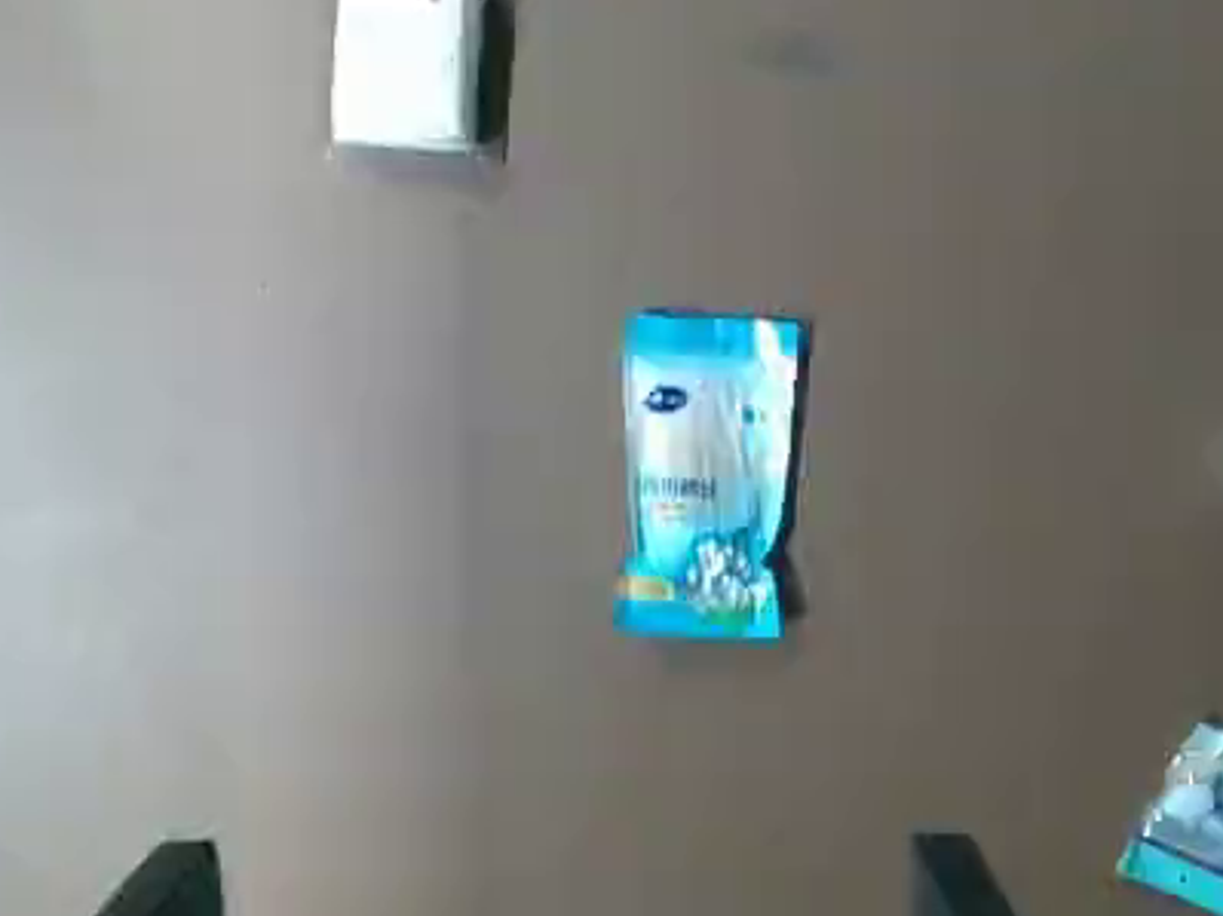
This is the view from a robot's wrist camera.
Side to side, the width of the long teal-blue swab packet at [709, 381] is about 8.8 centimetres.
